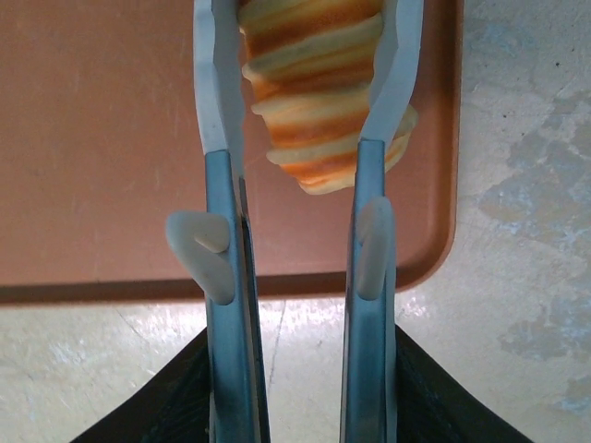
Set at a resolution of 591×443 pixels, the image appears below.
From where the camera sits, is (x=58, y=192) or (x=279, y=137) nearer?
(x=279, y=137)

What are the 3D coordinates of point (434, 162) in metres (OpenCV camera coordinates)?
(0.068, -0.028, 0.178)

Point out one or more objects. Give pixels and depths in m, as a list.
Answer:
- tray (102, 137): 0.188 m

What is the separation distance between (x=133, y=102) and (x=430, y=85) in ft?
0.480

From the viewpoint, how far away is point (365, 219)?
0.273 ft

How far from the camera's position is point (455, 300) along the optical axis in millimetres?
201

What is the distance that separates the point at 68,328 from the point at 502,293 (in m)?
0.258

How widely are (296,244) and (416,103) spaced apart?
3.64 inches

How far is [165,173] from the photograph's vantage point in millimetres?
191

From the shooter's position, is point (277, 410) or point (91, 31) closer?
point (91, 31)

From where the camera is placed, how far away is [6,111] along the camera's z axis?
0.188m

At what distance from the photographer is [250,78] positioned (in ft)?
0.445

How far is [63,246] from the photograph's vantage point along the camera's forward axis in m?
0.206

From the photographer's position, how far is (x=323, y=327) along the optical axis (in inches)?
8.31

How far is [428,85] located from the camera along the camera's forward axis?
16.9 centimetres

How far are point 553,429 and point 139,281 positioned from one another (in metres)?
0.264

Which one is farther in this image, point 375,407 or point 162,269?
point 162,269

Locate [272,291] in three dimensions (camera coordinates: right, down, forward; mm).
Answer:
(-12, 39, 197)
